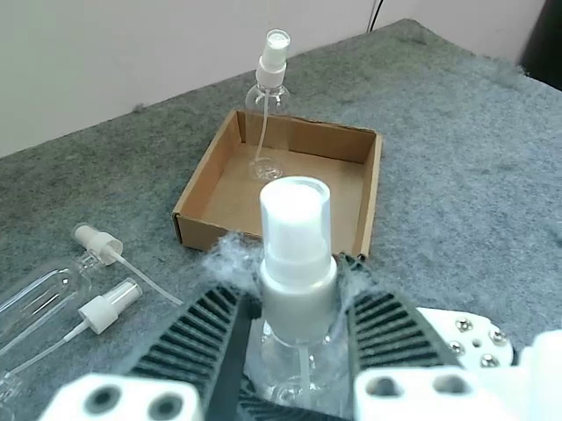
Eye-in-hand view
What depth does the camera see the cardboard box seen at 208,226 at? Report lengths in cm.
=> 30.7 centimetres
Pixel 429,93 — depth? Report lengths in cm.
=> 51.7 centimetres
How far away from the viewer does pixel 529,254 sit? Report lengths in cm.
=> 34.5 centimetres
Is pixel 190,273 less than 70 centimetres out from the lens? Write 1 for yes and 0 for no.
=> 1
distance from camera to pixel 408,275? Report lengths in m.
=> 0.327 metres
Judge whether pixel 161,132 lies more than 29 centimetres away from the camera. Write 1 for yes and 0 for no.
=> 1
